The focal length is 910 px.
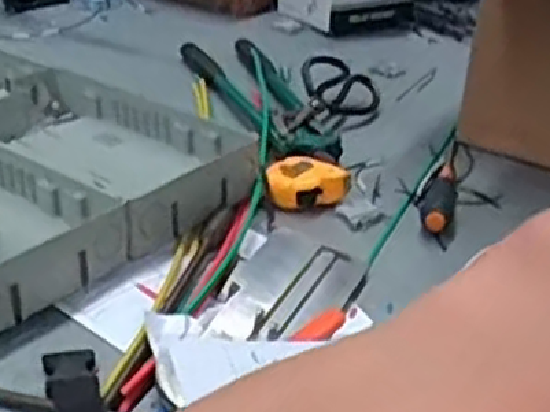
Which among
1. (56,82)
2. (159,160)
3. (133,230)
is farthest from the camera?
(56,82)

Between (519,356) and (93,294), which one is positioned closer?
(519,356)

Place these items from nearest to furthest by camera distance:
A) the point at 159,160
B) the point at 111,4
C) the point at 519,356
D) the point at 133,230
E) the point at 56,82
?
the point at 519,356 → the point at 133,230 → the point at 159,160 → the point at 56,82 → the point at 111,4

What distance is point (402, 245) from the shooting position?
0.846 meters

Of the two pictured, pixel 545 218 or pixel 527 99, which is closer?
pixel 545 218

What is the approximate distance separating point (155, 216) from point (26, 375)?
0.195m

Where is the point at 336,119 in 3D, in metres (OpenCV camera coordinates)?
(0.070, -0.097, 1.047)

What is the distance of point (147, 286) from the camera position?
0.772 metres

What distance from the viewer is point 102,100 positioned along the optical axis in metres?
1.009

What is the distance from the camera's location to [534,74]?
0.927 metres

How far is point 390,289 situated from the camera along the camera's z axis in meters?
0.793

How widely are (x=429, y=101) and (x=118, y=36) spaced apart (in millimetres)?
447

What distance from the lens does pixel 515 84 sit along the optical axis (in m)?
0.953

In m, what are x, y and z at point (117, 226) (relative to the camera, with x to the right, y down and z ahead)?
(-0.131, 0.018, 0.761)

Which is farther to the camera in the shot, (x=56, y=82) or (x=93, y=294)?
(x=56, y=82)

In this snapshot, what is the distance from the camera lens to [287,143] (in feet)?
3.189

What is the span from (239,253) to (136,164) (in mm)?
160

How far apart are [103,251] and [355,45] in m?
0.663

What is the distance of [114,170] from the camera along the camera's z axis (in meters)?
0.896

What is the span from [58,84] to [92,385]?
497mm

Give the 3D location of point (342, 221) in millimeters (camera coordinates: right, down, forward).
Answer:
(64, 15, 876)

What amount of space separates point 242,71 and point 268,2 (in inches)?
10.48

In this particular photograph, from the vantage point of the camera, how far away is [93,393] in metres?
0.613
